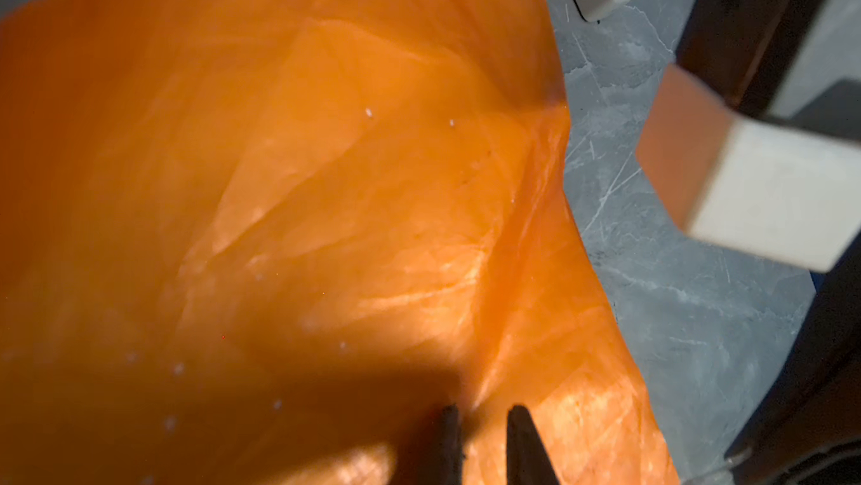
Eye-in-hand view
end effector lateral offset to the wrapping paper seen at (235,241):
Left by 3.9 cm
